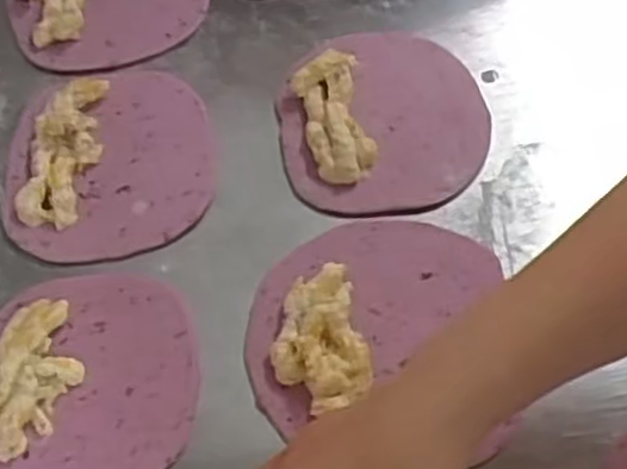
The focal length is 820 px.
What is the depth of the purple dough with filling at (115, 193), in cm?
51.5
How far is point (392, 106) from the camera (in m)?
0.50
